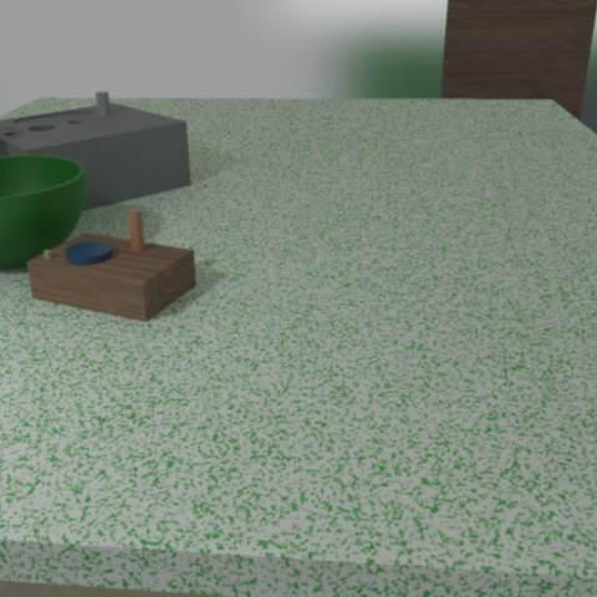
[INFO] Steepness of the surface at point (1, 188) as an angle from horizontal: 73 degrees
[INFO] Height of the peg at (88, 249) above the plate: 0.7 centimeters
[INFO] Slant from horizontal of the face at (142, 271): 0 degrees
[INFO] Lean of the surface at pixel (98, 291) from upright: 0 degrees
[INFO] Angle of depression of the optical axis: 25 degrees
